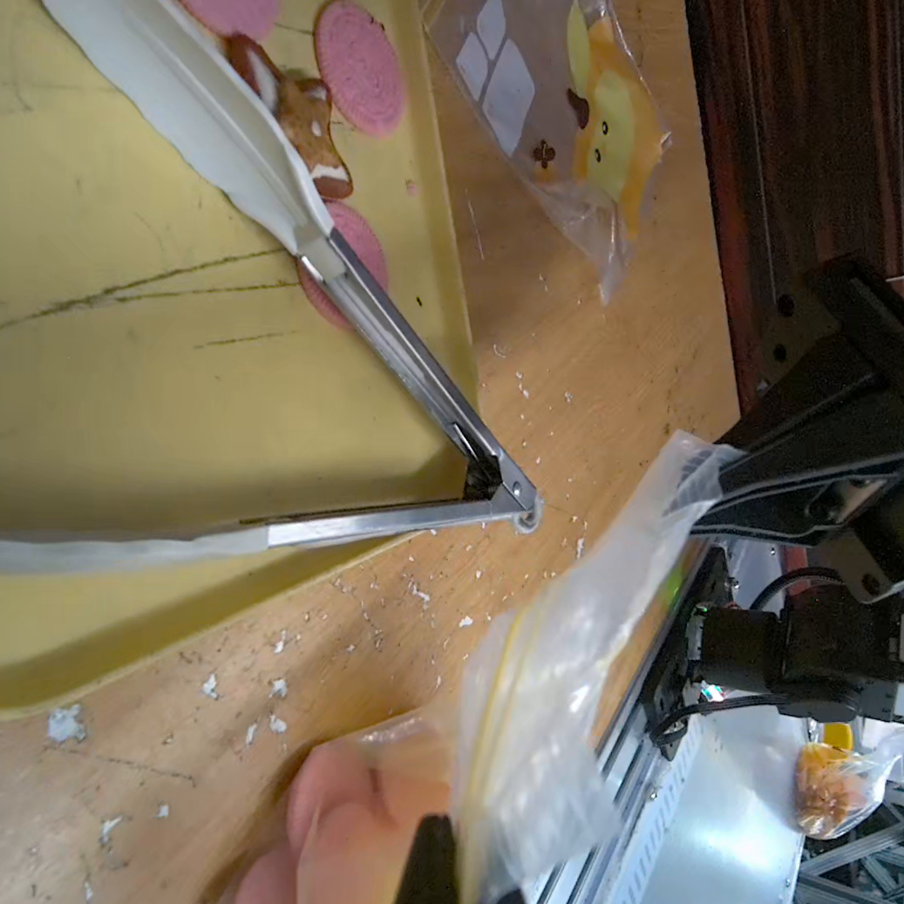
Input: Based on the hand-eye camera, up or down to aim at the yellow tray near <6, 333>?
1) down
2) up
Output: 2)
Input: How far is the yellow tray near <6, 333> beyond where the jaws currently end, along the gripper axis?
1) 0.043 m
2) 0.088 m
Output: 2)
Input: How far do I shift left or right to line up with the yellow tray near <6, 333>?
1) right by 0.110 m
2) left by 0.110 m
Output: 2)
